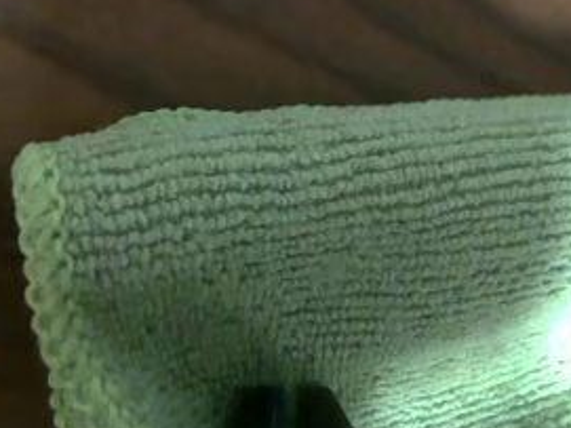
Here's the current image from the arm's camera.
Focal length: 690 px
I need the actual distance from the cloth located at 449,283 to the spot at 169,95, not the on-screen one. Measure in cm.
They're about 5.1 cm apart.

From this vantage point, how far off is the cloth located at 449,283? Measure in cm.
10.5 cm.

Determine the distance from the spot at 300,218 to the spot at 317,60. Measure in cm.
Close to 2.3 cm.

